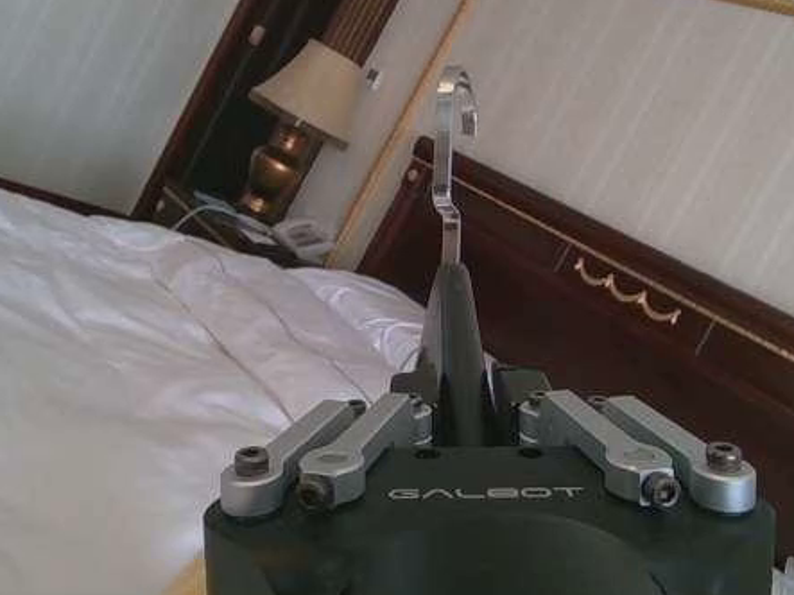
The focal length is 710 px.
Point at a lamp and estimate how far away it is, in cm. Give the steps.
Position in the image: (312, 94)
Opposite edges: (247, 176), (350, 59)
Size in pixels = sqrt((350 - 247)^2 + (176 - 59)^2) = 156 px
Physical size ≈ 61.7 cm
Distance = focal length * physical size / size in pixels = 710 * 61.7 / 156 = 280.8 cm
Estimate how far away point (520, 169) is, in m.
2.402
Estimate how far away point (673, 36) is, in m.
2.193
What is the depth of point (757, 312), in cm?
177.9
